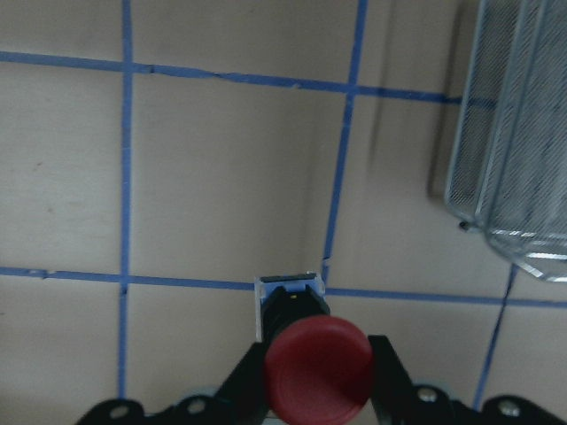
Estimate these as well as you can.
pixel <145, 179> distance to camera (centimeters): 46.4
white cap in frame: no
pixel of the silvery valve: not in this picture
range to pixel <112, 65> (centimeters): 43.0
